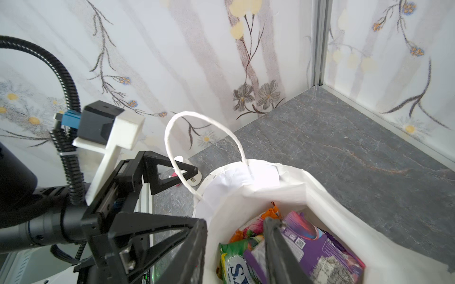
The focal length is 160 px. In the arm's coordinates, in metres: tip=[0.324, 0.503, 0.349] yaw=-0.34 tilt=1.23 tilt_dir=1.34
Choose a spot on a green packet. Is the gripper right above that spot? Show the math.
Green packet: pixel (236, 260)
Where the gripper would land: (281, 274)
Error right in the image ≈ -0.052 m
Error up in the image ≈ 0.007 m
Image right, in the arm's axes = (cos(yaw), sin(yaw)) = (cos(-0.34), sin(-0.34)) = (0.943, -0.333)
Image up, in the arm's axes = (-sin(yaw), cos(yaw)) = (0.333, 0.943)
Move = error right × image right + error up × image up = -0.052 × (0.943, -0.333) + 0.007 × (0.333, 0.943) = (-0.047, 0.024) m
New position = tip + move = (0.324, 0.503) + (-0.047, 0.024) = (0.277, 0.527) m
Length of the move = √((-0.047)² + 0.024²) = 0.053 m
Lined up (within 0.02 m)? 0.053 ≥ 0.02, so no
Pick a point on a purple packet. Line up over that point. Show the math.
Purple packet: pixel (320, 245)
Where the gripper would land: (281, 274)
Error right in the image ≈ 0.070 m
Error up in the image ≈ 0.020 m
Image right, in the arm's axes = (cos(yaw), sin(yaw)) = (cos(-0.34), sin(-0.34)) = (0.943, -0.333)
Image up, in the arm's axes = (-sin(yaw), cos(yaw)) = (0.333, 0.943)
Move = error right × image right + error up × image up = 0.070 × (0.943, -0.333) + 0.020 × (0.333, 0.943) = (0.073, -0.004) m
New position = tip + move = (0.324, 0.503) + (0.073, -0.004) = (0.397, 0.499) m
Length of the move = √(0.073² + (-0.004)²) = 0.073 m
Lined up before moving (within 0.02 m)? 0.073 ≥ 0.02, so no
